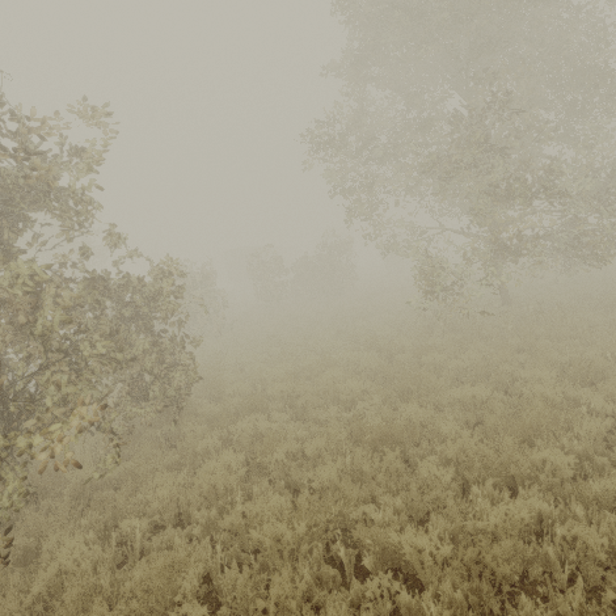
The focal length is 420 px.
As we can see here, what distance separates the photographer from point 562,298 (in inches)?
614

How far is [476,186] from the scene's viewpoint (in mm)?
11581

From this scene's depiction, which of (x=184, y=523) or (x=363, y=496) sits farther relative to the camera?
(x=184, y=523)

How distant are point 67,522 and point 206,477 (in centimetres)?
205

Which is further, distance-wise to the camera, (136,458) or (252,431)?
(252,431)

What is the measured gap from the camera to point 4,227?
6.63 m

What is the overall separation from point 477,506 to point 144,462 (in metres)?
5.16

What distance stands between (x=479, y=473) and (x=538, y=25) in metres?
14.5

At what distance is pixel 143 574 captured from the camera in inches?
187

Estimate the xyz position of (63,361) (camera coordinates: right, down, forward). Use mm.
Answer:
(-3765, 799, 6381)

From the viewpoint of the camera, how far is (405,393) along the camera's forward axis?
9055 millimetres

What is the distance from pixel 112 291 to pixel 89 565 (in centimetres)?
476

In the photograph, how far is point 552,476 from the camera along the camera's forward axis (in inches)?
225

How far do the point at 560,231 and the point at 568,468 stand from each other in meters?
11.3

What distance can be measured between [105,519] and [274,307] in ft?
67.5

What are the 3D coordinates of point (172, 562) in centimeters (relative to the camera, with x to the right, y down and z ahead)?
(-151, 279, 483)

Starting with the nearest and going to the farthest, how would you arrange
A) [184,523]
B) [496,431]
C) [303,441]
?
[184,523], [496,431], [303,441]

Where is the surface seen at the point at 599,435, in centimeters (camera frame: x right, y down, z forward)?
(414, 179, 635)

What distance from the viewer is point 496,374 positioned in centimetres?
916

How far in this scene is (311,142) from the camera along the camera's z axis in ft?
51.0

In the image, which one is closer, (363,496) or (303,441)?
(363,496)

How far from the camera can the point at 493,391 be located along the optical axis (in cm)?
905

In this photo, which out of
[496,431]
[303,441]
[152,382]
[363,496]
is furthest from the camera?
[152,382]
